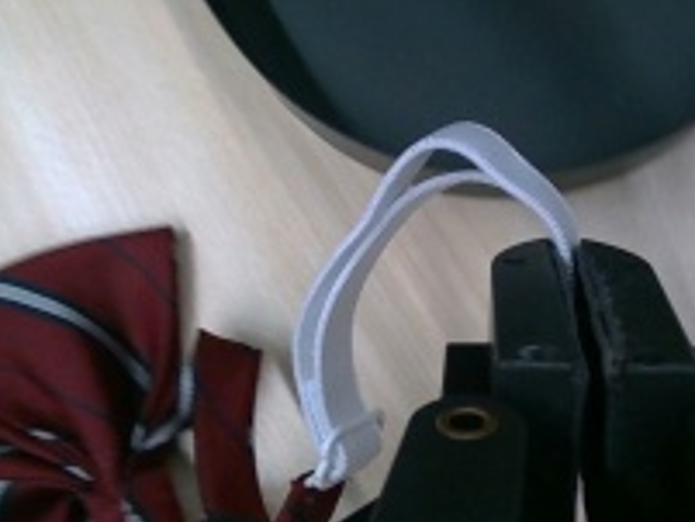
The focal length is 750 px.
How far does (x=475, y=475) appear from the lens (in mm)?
63

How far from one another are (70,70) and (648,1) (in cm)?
15.0

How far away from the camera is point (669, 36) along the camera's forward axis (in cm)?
18.2

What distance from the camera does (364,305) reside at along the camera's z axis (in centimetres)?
18.8

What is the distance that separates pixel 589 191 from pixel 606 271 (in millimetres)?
98

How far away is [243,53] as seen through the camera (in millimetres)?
188

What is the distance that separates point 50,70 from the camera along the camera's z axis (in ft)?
0.68

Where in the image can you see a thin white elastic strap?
(385, 247)

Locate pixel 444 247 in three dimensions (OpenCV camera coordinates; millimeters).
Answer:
(24, -3, 186)

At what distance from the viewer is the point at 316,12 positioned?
19.7cm

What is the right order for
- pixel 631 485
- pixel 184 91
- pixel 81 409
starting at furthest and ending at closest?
pixel 184 91
pixel 81 409
pixel 631 485

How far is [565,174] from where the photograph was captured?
167 mm

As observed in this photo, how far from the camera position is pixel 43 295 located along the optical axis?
0.608 feet

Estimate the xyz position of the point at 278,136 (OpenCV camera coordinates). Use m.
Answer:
(-0.017, -0.032, 0.196)

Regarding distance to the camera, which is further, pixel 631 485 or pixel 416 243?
pixel 416 243

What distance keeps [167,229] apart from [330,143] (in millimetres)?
44

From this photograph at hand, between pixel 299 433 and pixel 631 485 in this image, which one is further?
pixel 299 433
